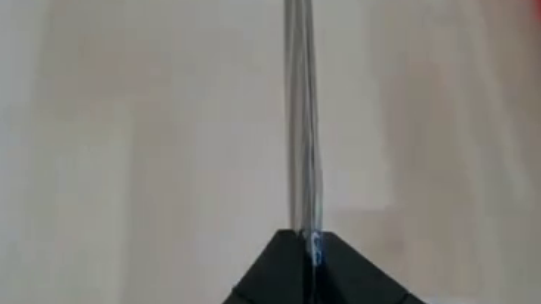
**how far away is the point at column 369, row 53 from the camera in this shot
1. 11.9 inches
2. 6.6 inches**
1

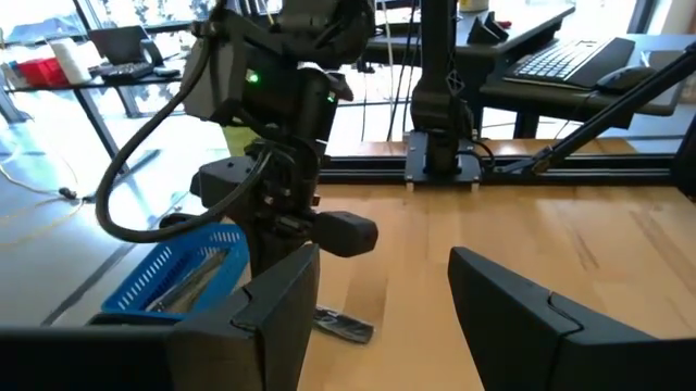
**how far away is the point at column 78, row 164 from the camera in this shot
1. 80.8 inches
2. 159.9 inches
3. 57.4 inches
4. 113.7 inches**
4

